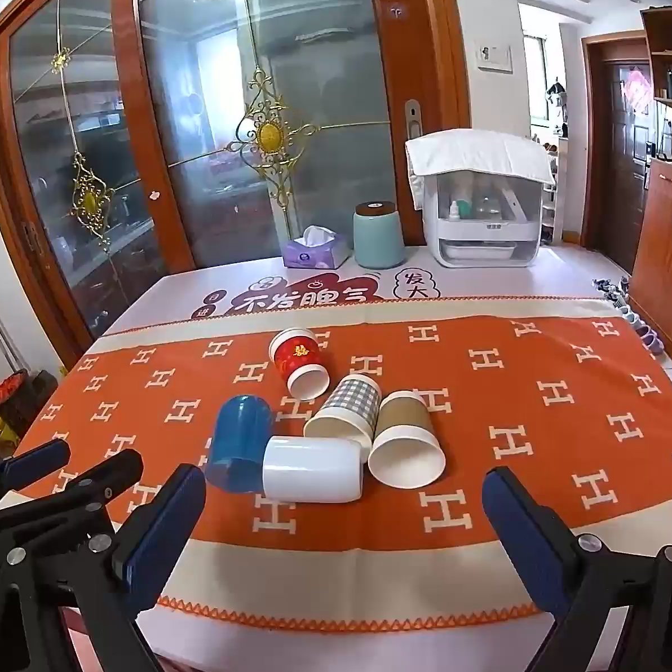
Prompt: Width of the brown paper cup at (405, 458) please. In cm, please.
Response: approximately 6.4 cm

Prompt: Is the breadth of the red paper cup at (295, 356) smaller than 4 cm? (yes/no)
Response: no

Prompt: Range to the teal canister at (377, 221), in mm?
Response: approximately 687 mm

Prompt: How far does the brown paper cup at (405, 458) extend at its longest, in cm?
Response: approximately 10.2 cm

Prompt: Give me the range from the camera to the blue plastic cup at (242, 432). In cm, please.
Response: approximately 35.8 cm

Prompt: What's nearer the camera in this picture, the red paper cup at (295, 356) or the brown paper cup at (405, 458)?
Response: the brown paper cup

